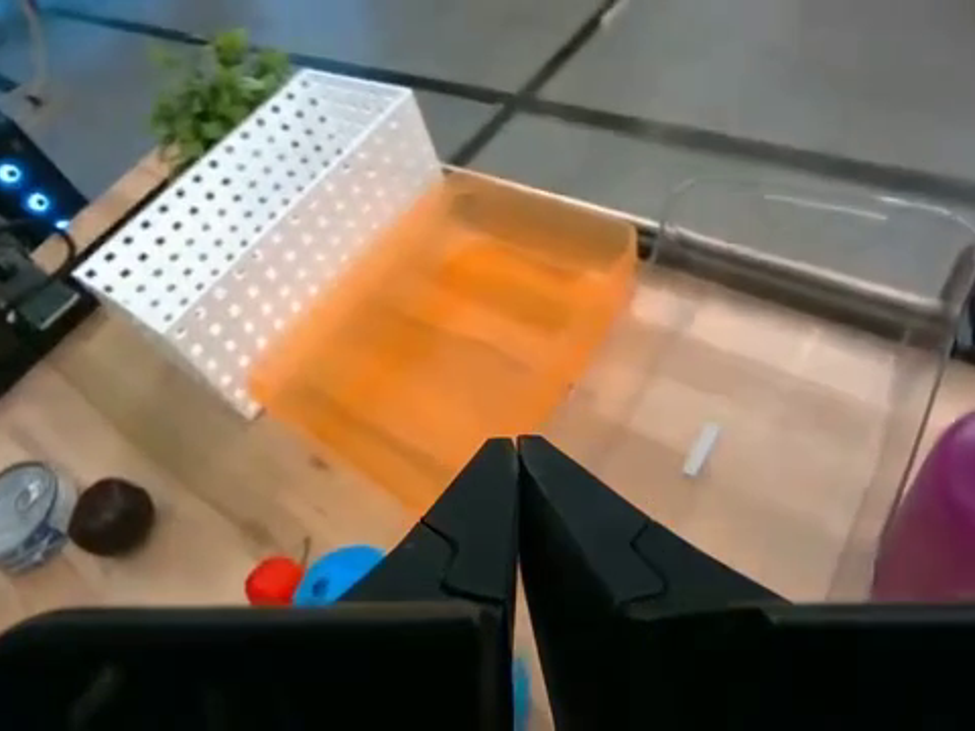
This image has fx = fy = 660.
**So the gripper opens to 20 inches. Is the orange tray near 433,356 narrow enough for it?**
Yep.

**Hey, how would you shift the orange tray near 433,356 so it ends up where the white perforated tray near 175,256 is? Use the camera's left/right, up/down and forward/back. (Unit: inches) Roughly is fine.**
Left: 9 inches, up: 4 inches, forward: 2 inches.

